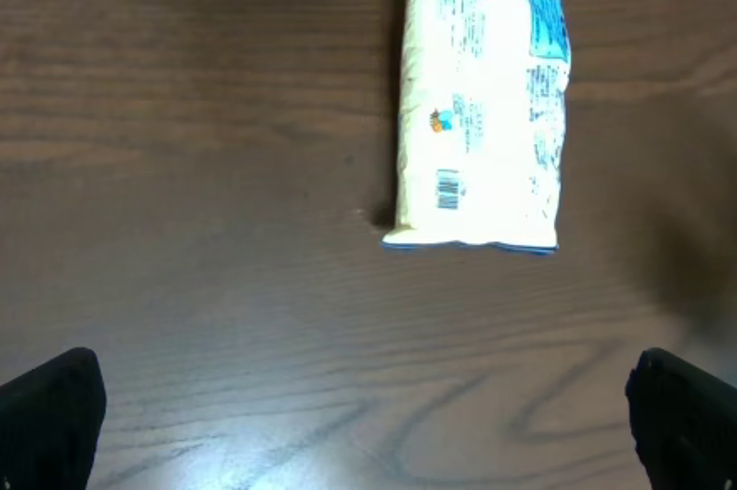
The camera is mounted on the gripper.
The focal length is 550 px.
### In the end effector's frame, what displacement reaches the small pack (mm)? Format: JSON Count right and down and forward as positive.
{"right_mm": 80, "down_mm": -1, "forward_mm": 286}

